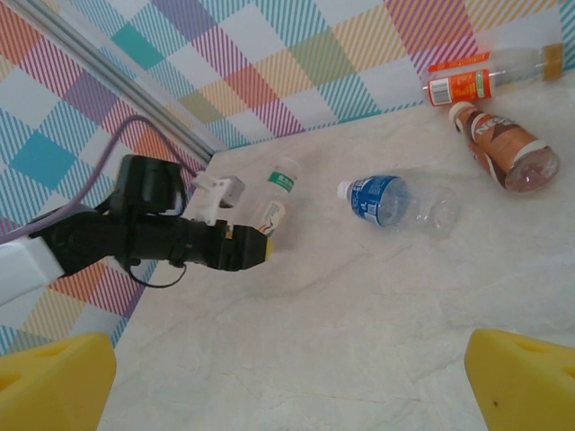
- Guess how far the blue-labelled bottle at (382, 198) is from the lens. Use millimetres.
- 435 mm.
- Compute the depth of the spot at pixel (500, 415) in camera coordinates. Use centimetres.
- 8.0 cm.
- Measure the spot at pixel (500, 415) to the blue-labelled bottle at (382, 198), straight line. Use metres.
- 0.369 m.
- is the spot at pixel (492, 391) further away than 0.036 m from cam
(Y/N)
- Y.
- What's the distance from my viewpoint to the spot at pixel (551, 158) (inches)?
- 13.8 in.
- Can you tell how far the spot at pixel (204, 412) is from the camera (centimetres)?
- 49.9 cm.
